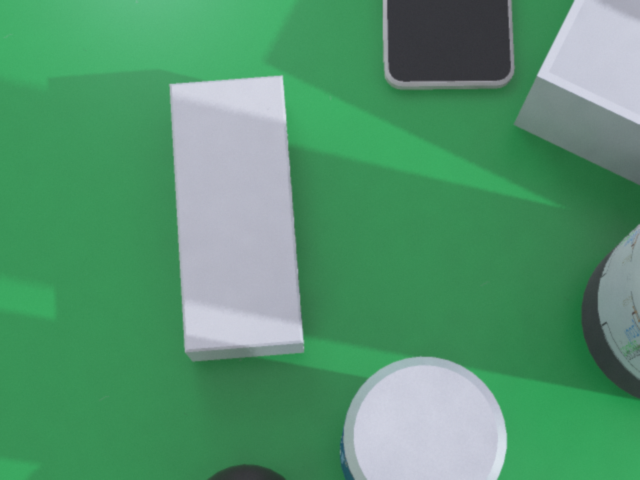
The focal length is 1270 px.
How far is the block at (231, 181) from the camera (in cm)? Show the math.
Physical span ≈ 13.7 cm
Endpoints: (223, 80), (245, 356)
Span in the image = √((245 - 223)² + (356 - 80)²) = 277 px
Distance from the camera = focal length · physical span / span in the image = 1270 · 13.7 / 277 = 62.8 cm
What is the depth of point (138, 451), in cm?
62.9
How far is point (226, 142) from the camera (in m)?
0.62
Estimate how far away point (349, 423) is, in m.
0.51
